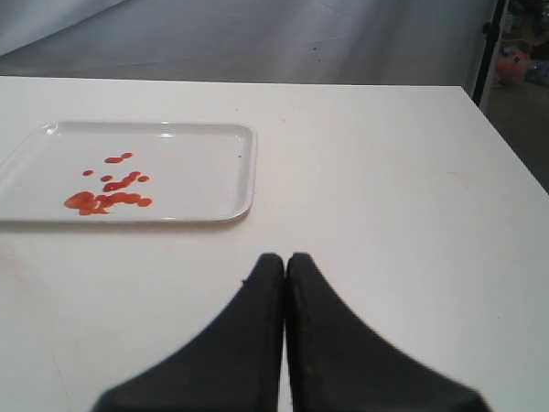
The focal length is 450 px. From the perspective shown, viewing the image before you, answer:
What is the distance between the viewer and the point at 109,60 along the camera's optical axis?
1.20 m

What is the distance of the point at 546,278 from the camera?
15.15 inches

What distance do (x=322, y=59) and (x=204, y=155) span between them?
759 millimetres

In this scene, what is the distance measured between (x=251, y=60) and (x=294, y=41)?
12.5cm

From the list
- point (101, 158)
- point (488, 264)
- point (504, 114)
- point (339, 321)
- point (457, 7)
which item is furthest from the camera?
point (504, 114)

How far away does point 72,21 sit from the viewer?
1116mm

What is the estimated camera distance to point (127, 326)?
0.34 m

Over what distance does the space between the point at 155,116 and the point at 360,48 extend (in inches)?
29.07

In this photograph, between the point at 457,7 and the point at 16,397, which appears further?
the point at 457,7

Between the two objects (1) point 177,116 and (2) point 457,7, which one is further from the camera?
(2) point 457,7

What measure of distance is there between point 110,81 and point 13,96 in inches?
5.23

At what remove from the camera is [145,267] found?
0.38m

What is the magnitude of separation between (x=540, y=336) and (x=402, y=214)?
15.7 centimetres

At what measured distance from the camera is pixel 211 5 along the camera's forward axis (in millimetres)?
1100

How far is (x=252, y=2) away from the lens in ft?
3.58

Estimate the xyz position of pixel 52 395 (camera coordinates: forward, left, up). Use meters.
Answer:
(0.296, 0.140, -0.120)

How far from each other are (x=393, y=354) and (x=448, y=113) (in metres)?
0.63

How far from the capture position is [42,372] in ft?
1.01

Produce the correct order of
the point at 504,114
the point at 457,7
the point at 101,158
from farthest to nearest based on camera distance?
the point at 504,114
the point at 457,7
the point at 101,158

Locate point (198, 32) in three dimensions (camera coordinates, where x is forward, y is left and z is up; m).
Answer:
(1.144, 0.196, 0.445)

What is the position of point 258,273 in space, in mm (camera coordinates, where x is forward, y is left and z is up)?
(105, 4, -15)

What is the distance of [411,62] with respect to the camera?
1.18m
